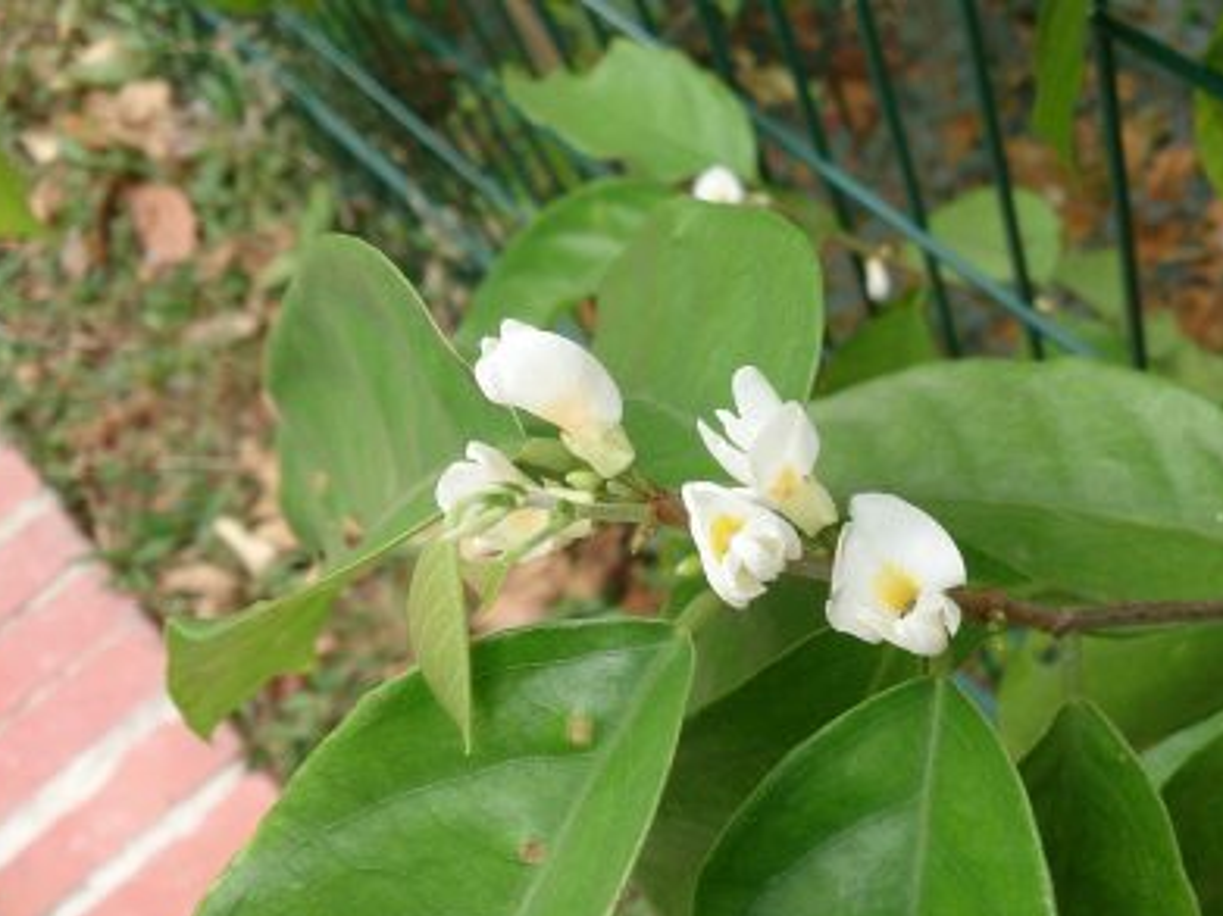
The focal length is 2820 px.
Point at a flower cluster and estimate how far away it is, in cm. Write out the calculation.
Pixel: (724, 517)
Edge pixels: (480, 386), (961, 579)
Size in pixels = √((961 - 480)² + (579 - 386)²) = 518 px
Actual size ≈ 6.6 cm
Distance = focal length · actual size / size in pixels = 2820 · 6.6 / 518 = 35.9 cm
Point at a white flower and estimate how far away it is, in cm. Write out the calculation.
Pixel: (771, 451)
Edge pixels: (733, 376), (821, 529)
Size in pixels = √((821 - 733)² + (529 - 376)²) = 177 px
Actual size ≈ 2.2 cm
Distance = focal length · actual size / size in pixels = 2820 · 2.2 / 177 = 35.1 cm
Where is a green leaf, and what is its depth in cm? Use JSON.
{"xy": [1071, 473], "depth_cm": 41.0}
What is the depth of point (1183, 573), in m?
0.409
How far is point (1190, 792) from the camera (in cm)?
40.7
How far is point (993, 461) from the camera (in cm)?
40.7
